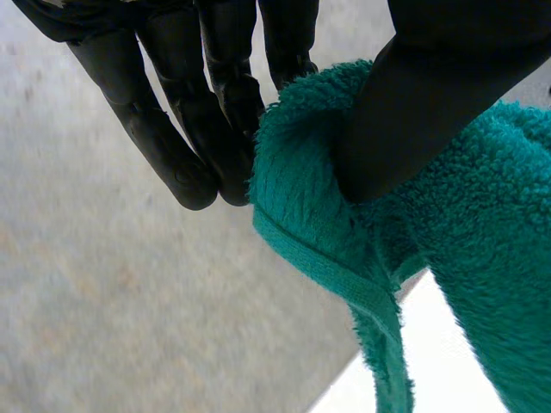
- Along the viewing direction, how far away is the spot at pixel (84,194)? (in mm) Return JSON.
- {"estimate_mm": 595}
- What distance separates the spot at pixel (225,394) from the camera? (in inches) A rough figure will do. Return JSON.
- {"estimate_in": 24}
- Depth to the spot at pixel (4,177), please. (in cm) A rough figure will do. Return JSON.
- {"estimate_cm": 57}
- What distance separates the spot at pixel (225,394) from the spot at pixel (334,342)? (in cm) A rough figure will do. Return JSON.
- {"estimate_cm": 23}
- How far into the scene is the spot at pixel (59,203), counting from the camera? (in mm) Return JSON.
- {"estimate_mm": 582}
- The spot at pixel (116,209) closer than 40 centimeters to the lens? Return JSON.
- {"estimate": false}
